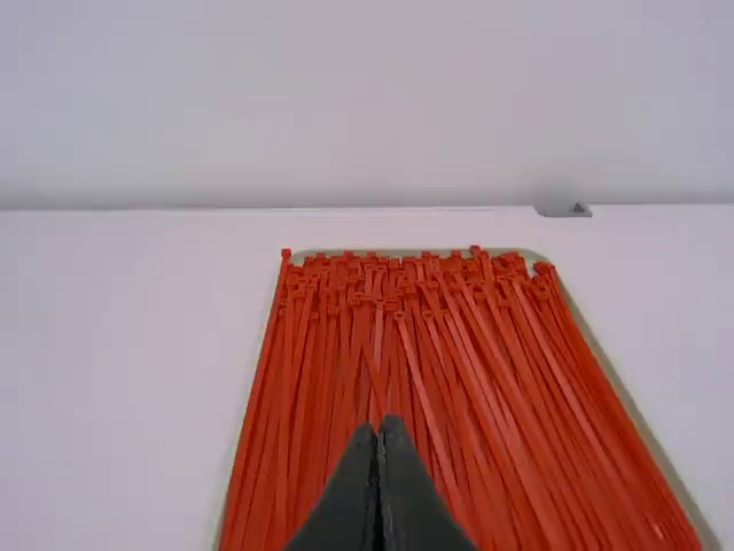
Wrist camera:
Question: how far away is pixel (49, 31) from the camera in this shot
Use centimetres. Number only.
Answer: 45

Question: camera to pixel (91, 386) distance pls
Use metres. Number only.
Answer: 0.32

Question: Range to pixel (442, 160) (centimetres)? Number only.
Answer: 55

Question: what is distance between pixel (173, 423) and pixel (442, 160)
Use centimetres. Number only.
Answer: 41

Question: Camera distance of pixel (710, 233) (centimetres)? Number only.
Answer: 51

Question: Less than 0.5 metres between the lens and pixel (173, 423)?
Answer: yes

